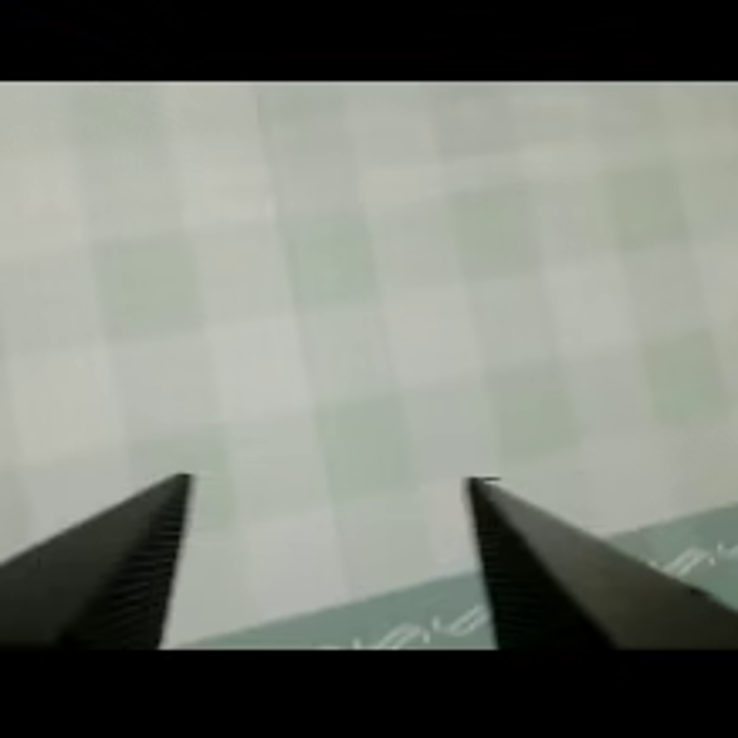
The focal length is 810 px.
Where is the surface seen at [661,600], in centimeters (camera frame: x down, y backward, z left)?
(2.3, -8.3, -2.9)

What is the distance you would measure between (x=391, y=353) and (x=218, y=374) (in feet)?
0.24

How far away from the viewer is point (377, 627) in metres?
0.33

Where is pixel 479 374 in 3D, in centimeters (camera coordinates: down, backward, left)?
(0.2, -36.1, -4.8)

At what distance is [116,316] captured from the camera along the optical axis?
32.6cm

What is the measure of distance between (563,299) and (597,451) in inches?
2.79

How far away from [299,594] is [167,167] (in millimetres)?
185

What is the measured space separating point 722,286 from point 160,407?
26.9cm

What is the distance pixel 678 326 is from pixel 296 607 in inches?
8.62

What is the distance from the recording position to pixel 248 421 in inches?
13.12

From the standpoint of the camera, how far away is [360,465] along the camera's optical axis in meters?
0.34

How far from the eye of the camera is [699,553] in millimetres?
374

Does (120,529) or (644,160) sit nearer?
(120,529)

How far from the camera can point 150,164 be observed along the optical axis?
1.109ft

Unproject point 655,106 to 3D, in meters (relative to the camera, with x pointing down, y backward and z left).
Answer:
(-0.127, -0.401, -0.138)

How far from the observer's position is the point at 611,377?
37.6cm

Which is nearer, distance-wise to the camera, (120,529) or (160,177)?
(120,529)

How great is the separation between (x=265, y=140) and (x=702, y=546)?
26.8 centimetres

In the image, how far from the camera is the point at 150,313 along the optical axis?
330 millimetres

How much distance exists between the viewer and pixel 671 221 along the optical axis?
394 millimetres
